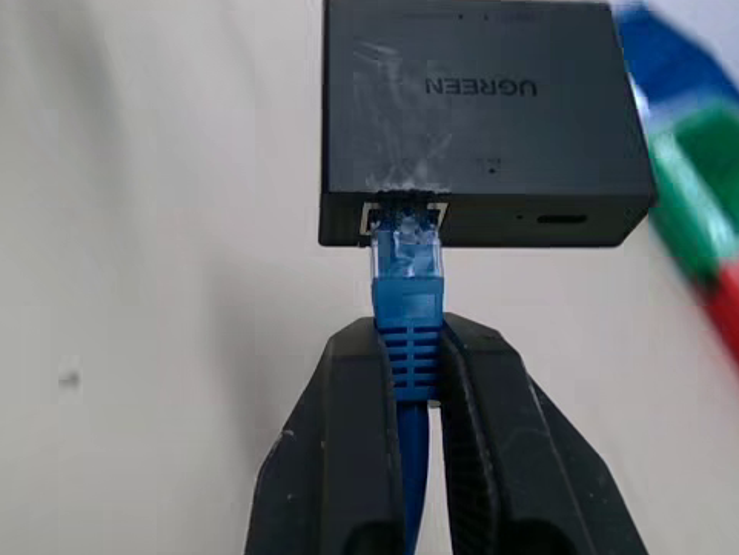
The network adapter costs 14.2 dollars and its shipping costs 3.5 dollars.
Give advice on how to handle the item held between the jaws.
Grip it firmly by the connector body and keep it straight with the port so the clip and contacts aren't bent.
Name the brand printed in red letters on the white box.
The box is black rather than white, and the UGREEN lettering on it is grey, not red.
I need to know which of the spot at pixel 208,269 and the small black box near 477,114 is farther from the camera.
The spot at pixel 208,269
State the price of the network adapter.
14.2 dollars
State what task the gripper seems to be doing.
Plugging in or unplugging a network cable
